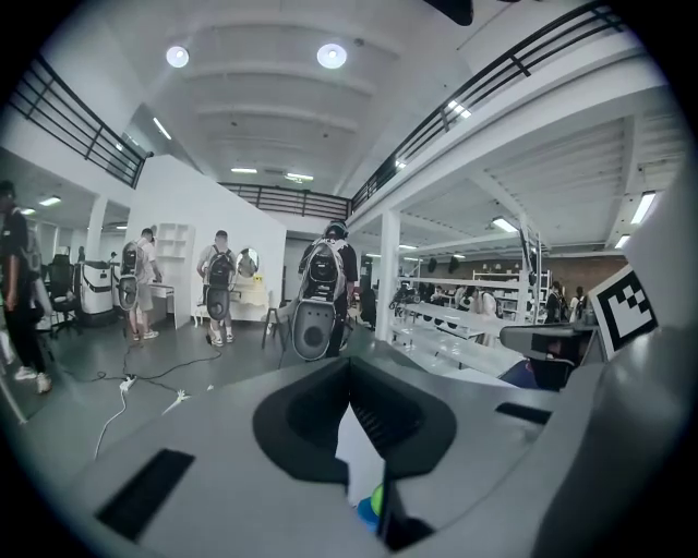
Input: Less than 6 m between the lens and the spot at [235, 338]?
Output: Yes.
Input: Is the spot at [228, 213] less than 6 m from the camera?
Output: Yes.
Input: Depth ordering question: the spot at [387, 299] in front of the spot at [259, 154] relative to the camera?
Output: Yes.
Input: Can you measure the spot at [217, 262] to the spot at [293, 213]? Report lengths in metres. Leave out the unit.
Output: 3.64
